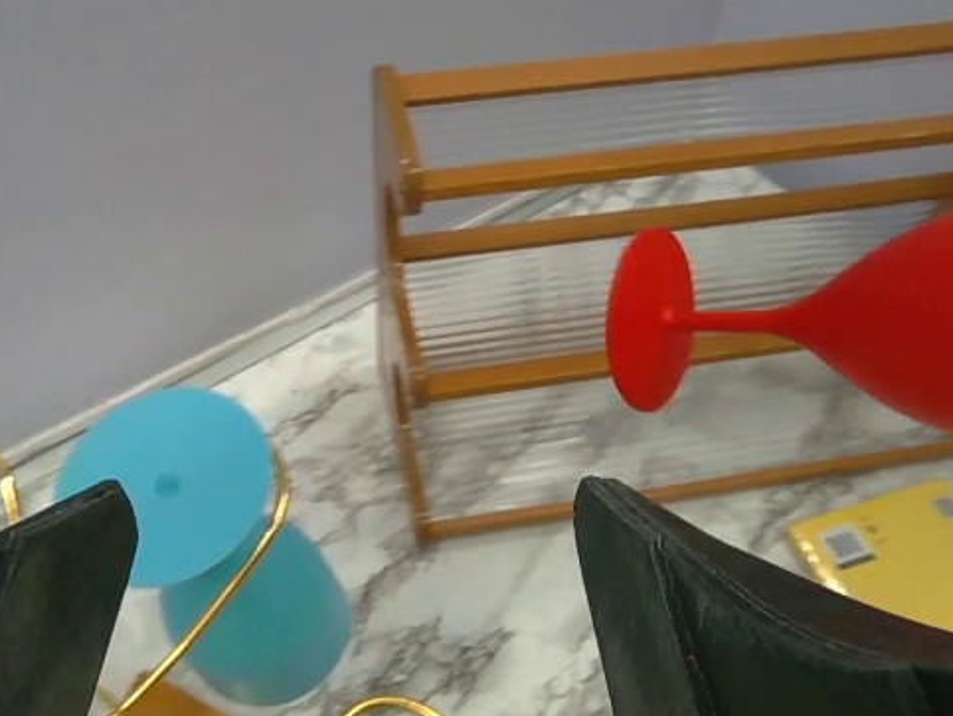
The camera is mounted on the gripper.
To grasp the disc at pixel (649, 351), the jaws have to slide right.
Along the tool axis, the rack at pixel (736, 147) sits beyond the tool tip by thirty centimetres.
Counting only the direction the gripper points, the disc at pixel (649, 351) is ahead of the jaw tips by twelve centimetres.
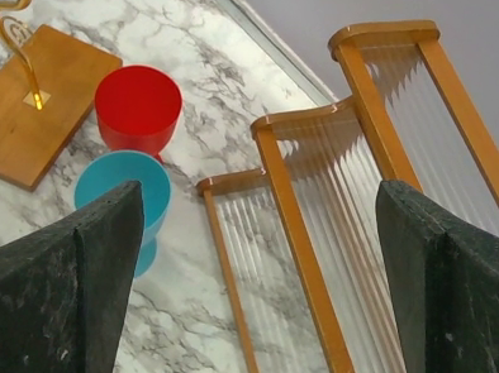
To grasp the red bowl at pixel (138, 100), the jaws have to slide left.
Along the tool axis, the red bowl sits beyond the tool tip by twenty-seven centimetres.
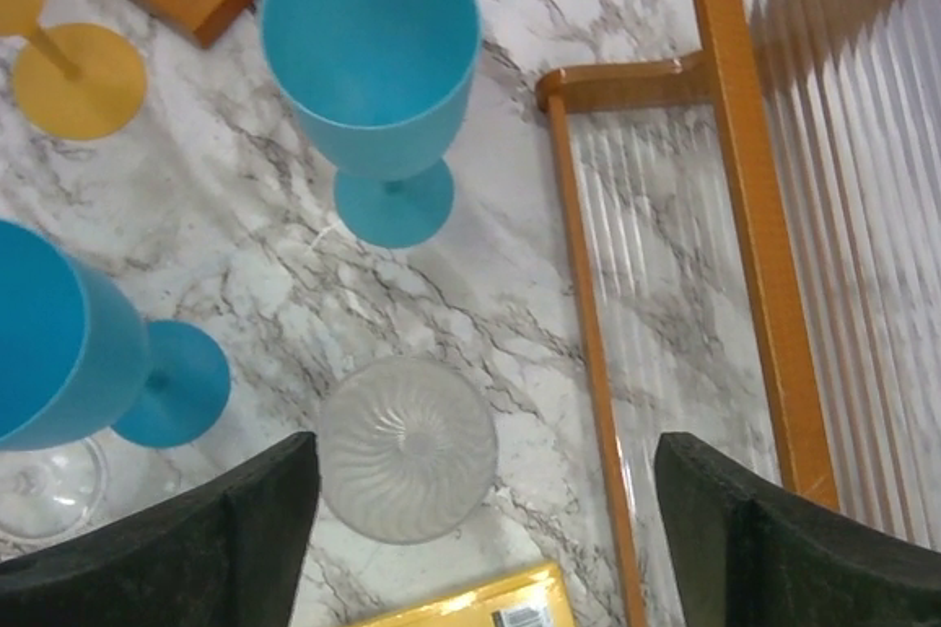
To grasp the blue plastic goblet at pixel (372, 51), the jaws have to slide left.
Along the tool axis, the blue plastic goblet at pixel (372, 51) sits beyond the tool tip by twenty-one centimetres.
